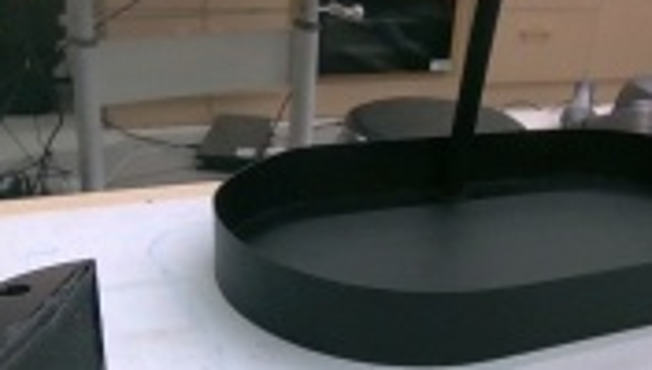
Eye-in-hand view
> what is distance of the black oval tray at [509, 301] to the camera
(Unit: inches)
11.2 inches, roughly.
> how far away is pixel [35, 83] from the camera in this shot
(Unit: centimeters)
Depth: 267.7 centimeters.
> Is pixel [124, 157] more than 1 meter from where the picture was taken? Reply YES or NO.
YES
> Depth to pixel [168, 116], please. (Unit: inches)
Its depth is about 107.6 inches.
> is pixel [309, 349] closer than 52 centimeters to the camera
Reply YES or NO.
YES
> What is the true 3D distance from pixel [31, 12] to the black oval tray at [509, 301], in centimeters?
The distance is about 257.5 centimeters.
